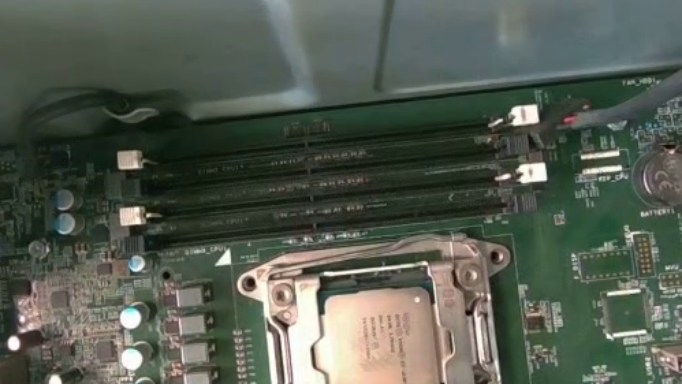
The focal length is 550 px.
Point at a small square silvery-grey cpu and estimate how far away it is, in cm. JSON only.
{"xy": [383, 349], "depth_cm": 19.5}
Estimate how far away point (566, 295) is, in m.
0.203
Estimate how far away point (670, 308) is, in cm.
20.1
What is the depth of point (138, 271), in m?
0.201
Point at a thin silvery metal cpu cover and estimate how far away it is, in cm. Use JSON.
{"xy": [470, 319], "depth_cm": 19.7}
